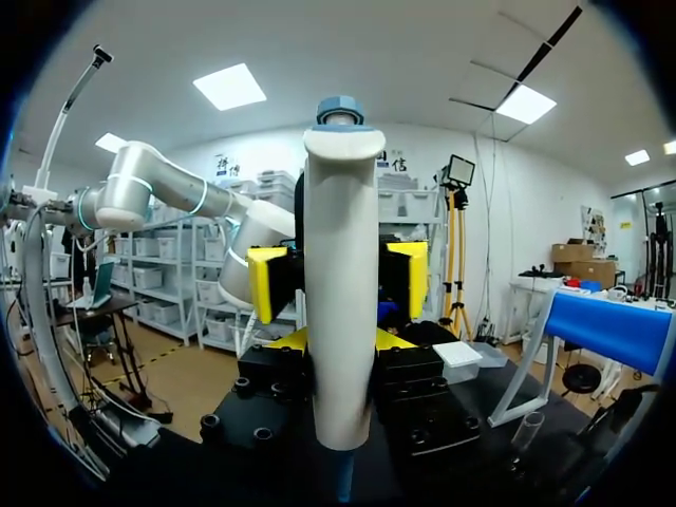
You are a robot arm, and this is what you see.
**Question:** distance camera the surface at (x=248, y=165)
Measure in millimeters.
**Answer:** 2448 mm or so.

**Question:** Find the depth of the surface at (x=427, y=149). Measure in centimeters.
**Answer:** About 231.5 cm from the camera.

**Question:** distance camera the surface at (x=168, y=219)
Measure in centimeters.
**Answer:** Roughly 196.7 cm from the viewpoint.

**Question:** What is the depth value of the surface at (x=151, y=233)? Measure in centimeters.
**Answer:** Approximately 247.4 cm.

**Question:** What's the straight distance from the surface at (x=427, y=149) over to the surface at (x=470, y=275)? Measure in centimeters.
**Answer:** It's about 153.9 cm.

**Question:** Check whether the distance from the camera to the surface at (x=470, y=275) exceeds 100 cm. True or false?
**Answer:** true

